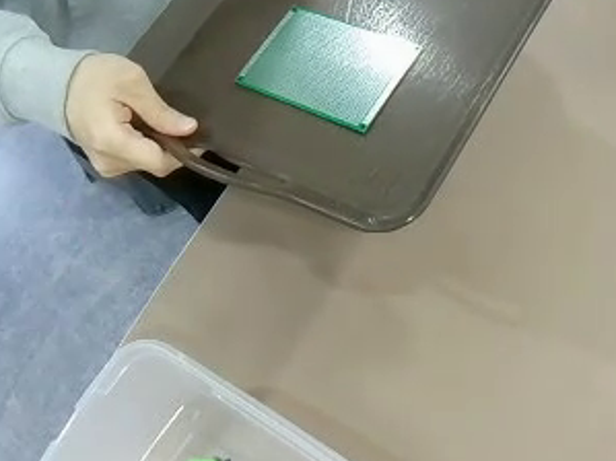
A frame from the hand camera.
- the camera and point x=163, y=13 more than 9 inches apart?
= Yes.
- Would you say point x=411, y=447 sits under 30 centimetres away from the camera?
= No.
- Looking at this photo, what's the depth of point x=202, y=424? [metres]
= 0.637
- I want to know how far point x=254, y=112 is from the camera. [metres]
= 0.542
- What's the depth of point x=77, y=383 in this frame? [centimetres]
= 163.6
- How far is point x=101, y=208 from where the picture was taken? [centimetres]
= 182.1
